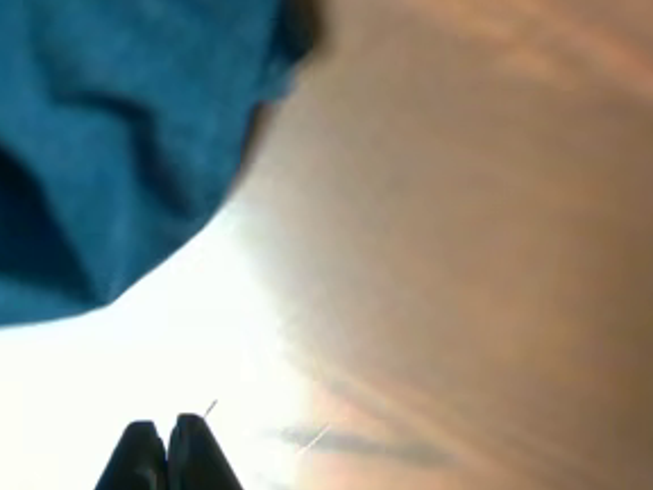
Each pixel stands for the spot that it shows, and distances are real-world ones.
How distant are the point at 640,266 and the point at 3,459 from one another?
0.335 meters

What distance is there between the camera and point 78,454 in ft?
1.280

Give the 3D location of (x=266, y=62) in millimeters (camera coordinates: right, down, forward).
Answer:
(-26, -78, 312)

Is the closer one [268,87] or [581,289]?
[268,87]

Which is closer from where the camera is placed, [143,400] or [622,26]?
[622,26]

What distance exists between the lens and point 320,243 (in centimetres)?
35.5

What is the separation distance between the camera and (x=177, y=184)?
1.076ft

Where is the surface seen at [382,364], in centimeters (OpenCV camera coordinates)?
(2.4, 5.7, 37.1)

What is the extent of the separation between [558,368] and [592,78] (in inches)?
5.16

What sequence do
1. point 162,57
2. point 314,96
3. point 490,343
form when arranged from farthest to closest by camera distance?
point 490,343
point 314,96
point 162,57

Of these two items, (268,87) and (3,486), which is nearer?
(268,87)

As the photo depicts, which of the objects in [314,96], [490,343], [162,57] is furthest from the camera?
[490,343]

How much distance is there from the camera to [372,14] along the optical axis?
326mm

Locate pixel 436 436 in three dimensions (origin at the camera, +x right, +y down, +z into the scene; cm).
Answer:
(5.0, 9.2, 38.1)

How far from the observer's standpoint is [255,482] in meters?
0.391

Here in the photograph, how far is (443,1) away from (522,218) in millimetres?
102

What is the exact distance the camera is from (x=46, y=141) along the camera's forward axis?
1.032ft

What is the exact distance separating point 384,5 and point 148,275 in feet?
0.549

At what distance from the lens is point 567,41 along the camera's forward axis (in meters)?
0.329

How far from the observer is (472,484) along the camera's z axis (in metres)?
0.388

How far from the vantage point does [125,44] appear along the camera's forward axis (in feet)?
0.986

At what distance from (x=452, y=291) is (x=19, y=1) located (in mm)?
234

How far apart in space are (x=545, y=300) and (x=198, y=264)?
0.520ft
